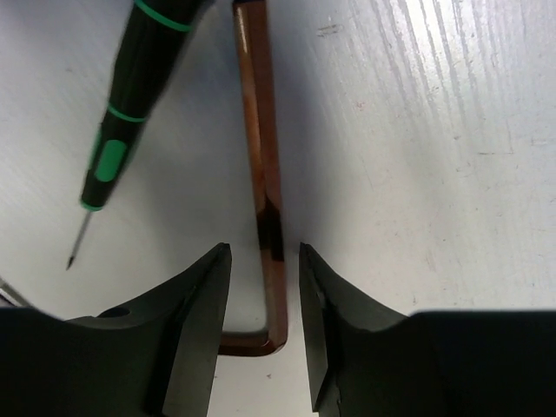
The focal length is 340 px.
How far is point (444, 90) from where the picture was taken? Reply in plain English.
Depth: 110 mm.
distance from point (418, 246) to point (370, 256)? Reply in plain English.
They're about 20 mm apart.
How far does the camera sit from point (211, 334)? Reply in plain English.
Point (211, 334) sits about 109 mm away.
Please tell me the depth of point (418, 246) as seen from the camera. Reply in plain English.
I'd say 144 mm.
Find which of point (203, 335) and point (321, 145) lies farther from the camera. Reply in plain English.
Point (321, 145) is farther.
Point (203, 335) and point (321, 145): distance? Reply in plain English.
About 76 mm, straight-line.
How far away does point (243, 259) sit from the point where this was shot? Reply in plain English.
Approximately 158 mm.
